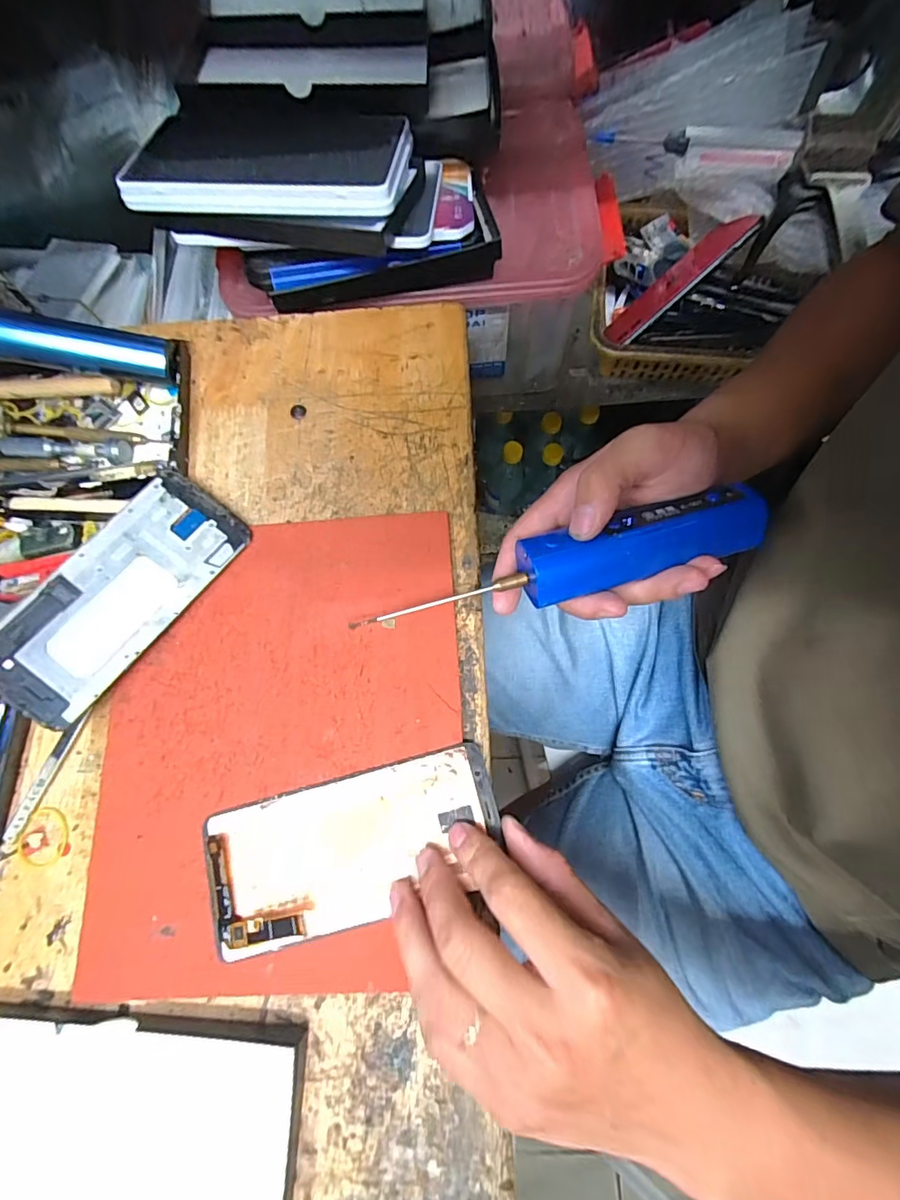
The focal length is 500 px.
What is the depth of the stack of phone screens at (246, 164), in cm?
34.3
